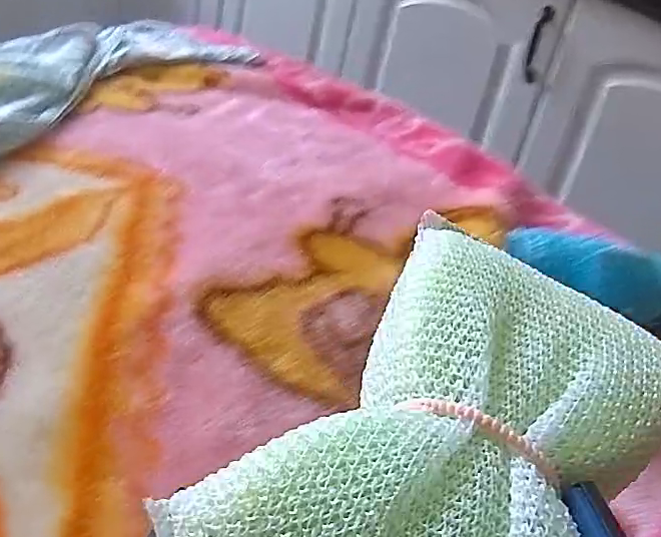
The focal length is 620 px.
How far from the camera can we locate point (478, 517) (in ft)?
0.304

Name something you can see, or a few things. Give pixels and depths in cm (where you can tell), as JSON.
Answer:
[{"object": "green mesh sponge", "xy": [429, 474]}, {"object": "pink blanket", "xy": [276, 194], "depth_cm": 36.5}]

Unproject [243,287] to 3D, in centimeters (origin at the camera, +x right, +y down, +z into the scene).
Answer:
(-4.0, 0.8, 28.6)

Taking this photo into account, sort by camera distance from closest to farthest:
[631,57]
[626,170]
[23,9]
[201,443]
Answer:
[201,443] → [631,57] → [626,170] → [23,9]

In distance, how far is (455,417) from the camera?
10.8cm

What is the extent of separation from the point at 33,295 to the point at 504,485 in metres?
0.230

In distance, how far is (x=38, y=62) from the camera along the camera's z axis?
0.454m

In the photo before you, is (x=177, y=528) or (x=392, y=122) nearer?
(x=177, y=528)

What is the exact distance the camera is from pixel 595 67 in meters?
0.822

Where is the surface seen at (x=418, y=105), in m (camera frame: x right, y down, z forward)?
(0.151, -0.292, 1.066)

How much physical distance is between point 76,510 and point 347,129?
1.175 feet

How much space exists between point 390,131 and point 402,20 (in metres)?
0.636

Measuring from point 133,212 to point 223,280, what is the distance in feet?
0.251

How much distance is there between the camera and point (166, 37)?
0.606 meters

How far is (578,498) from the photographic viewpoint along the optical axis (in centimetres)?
10.0

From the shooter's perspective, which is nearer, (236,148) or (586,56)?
(236,148)

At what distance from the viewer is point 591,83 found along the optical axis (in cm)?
83.7

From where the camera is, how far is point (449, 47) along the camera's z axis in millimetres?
984
